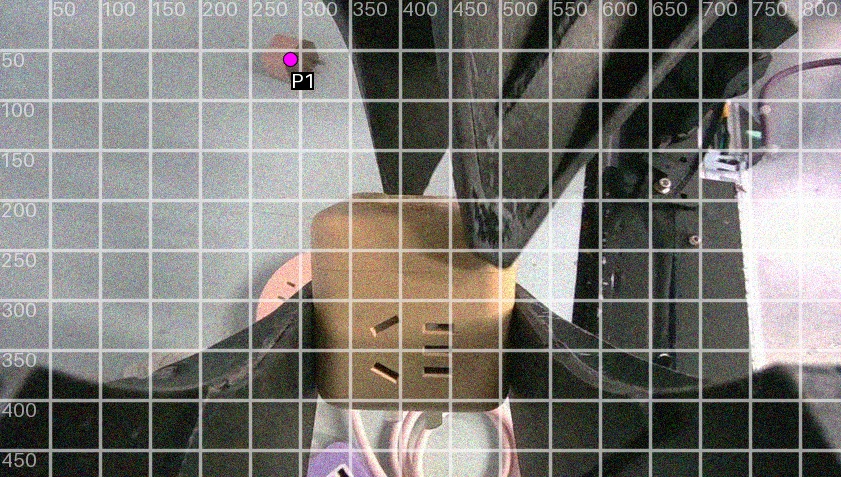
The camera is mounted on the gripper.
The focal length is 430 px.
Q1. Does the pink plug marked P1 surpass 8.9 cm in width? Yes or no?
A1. no

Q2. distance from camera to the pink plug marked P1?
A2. 42.7 cm

